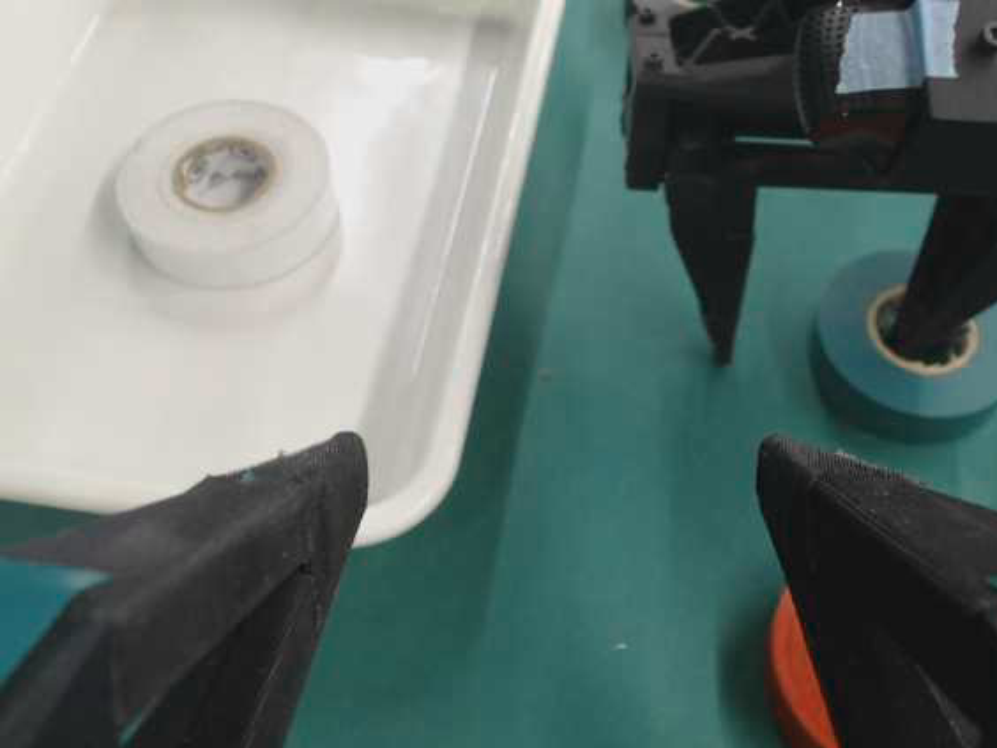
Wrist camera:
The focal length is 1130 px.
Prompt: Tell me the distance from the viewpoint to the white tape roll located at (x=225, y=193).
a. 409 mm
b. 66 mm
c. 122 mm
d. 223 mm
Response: a

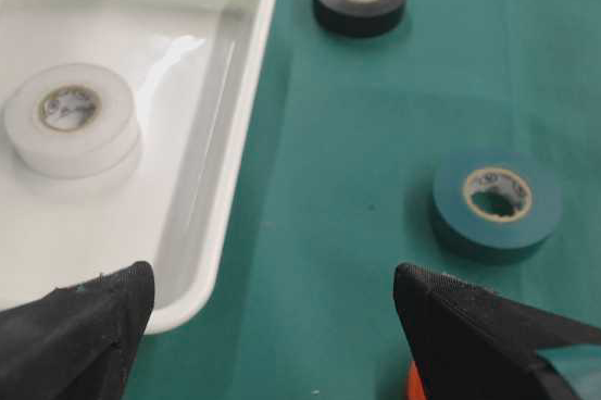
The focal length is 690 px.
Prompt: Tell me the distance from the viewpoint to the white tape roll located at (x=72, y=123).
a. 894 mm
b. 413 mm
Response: b

